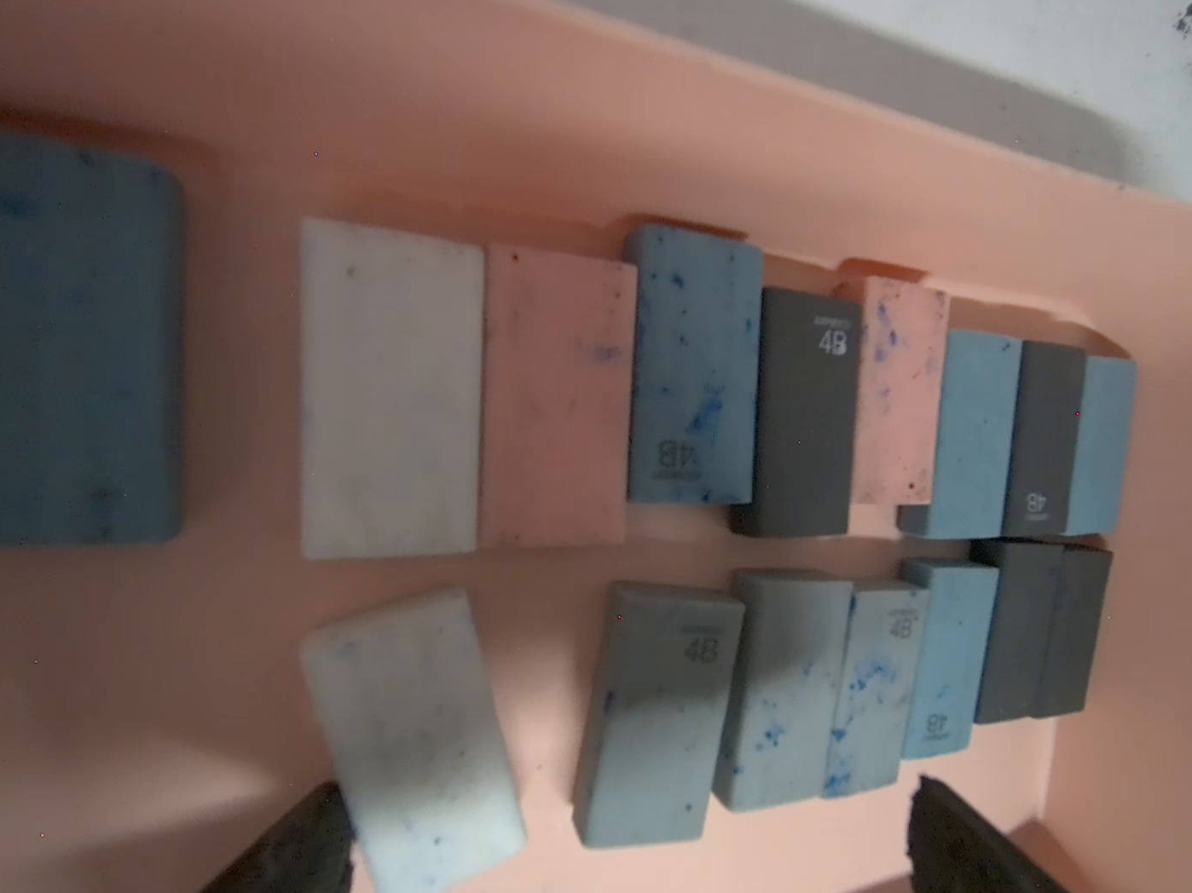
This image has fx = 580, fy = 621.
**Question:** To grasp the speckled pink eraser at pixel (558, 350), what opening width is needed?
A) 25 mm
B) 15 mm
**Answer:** A) 25 mm

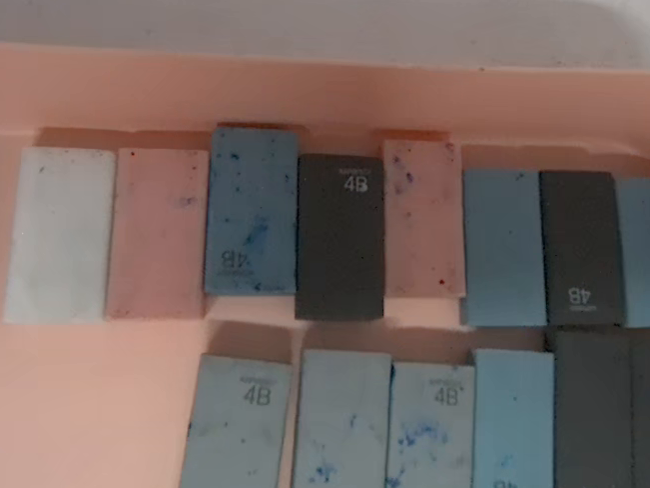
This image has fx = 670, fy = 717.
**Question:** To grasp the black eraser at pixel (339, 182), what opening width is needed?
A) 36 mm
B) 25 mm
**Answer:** B) 25 mm

